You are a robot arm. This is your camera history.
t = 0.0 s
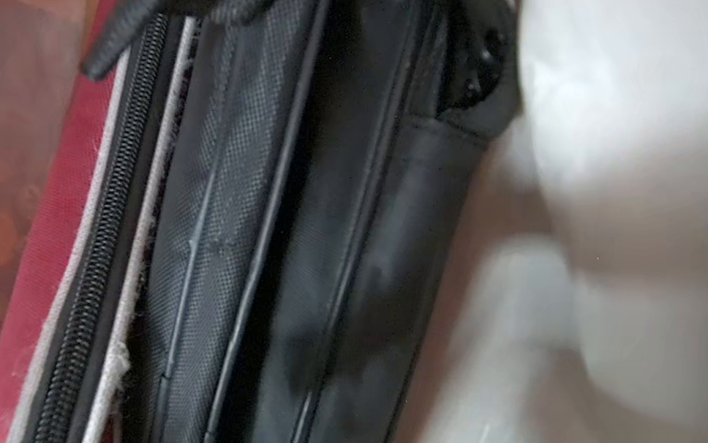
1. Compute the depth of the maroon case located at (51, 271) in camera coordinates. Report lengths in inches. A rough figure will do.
5
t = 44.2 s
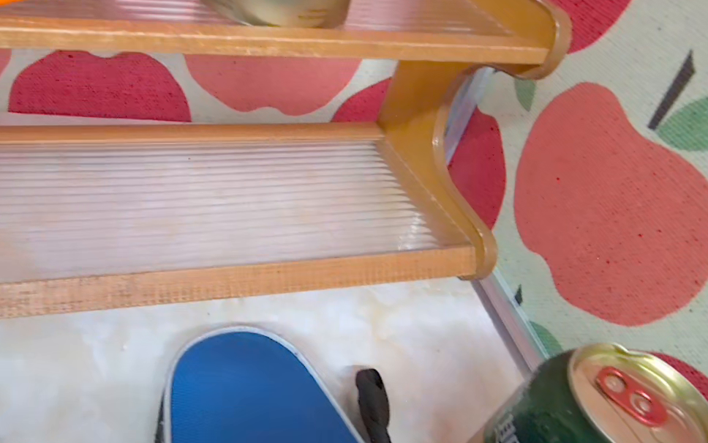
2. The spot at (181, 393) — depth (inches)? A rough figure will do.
9
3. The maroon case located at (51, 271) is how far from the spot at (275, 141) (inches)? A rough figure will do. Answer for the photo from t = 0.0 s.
3
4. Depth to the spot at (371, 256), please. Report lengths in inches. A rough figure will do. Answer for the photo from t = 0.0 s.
5
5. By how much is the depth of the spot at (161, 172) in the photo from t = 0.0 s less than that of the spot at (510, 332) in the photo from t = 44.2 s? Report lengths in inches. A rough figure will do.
11
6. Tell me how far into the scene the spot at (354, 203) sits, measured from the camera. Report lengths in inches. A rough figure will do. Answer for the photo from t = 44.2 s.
18
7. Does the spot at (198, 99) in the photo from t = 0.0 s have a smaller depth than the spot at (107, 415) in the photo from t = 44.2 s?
Yep.
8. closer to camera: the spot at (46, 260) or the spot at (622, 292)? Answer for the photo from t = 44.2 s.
spot at (46, 260)
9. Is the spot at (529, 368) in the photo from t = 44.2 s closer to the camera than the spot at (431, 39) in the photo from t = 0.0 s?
Nope.
